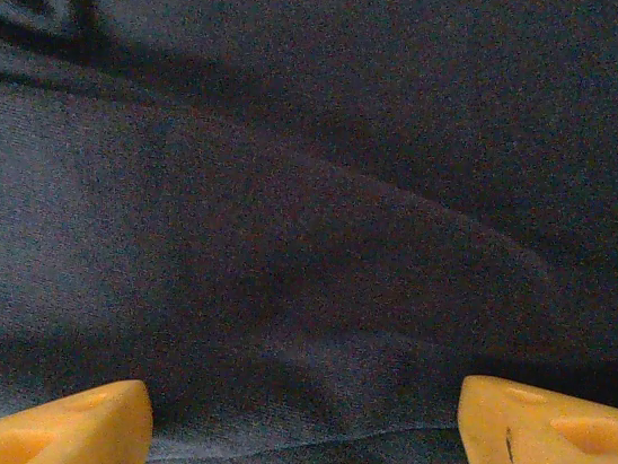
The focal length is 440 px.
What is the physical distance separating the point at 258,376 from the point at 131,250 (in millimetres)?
42

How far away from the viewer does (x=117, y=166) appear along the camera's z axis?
0.332 ft

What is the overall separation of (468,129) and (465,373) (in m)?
0.05

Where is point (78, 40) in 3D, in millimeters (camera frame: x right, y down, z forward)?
(-54, -45, 100)

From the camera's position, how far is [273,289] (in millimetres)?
102

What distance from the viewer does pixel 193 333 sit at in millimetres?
103

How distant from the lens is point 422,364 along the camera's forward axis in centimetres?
10.1

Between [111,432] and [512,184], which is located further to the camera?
[512,184]

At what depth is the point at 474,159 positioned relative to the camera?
96mm

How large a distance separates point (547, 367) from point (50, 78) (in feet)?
0.43

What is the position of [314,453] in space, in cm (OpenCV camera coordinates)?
(0.1, 5.4, 10.8)

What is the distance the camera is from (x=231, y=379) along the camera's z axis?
0.10 meters

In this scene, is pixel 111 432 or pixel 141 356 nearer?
pixel 111 432

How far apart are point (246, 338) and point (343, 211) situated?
1.46 inches

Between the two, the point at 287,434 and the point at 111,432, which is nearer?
the point at 111,432

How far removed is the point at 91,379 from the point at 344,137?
3.28 inches

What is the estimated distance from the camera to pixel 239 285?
0.10 m

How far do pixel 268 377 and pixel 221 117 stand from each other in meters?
0.06

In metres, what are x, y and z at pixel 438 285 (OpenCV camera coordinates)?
(0.029, 0.012, 0.099)

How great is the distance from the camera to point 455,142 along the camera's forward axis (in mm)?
96

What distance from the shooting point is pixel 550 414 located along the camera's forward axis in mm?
72
